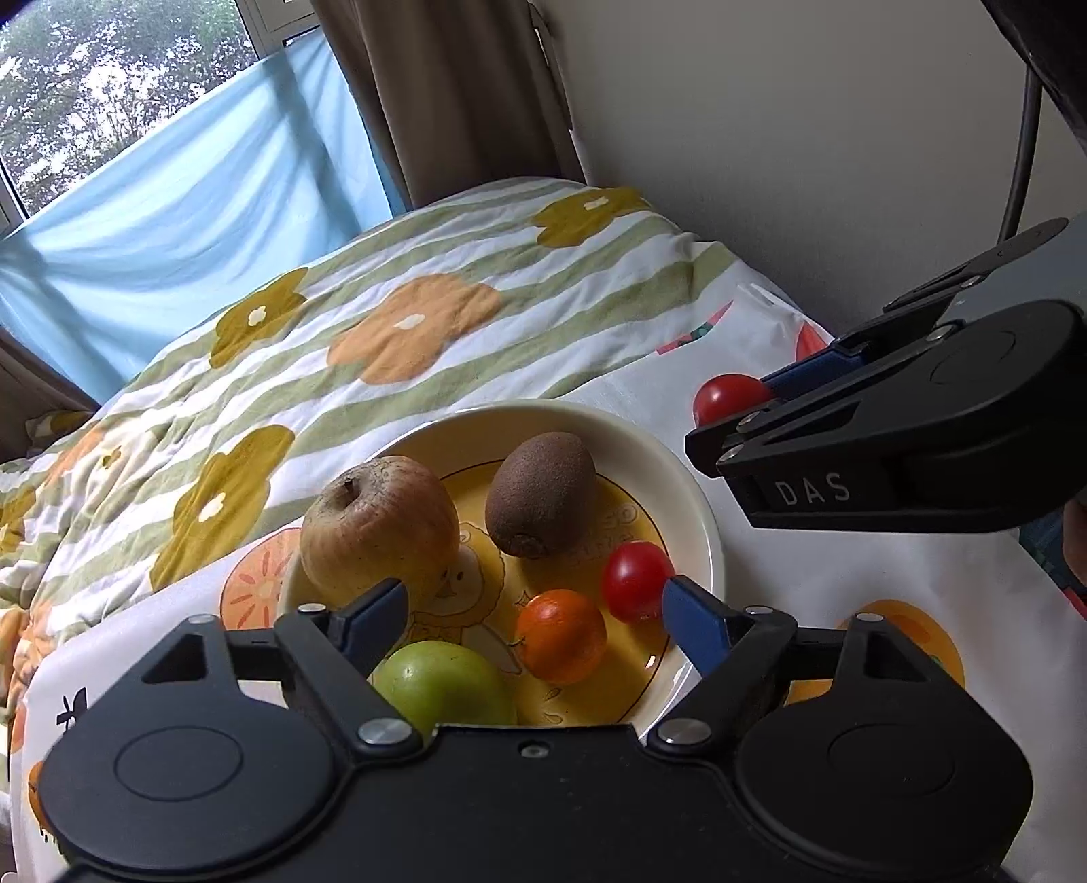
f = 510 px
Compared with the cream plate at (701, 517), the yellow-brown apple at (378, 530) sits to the left in the photo.
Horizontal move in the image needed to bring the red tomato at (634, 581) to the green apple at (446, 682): left.
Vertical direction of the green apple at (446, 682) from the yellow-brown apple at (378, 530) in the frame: down
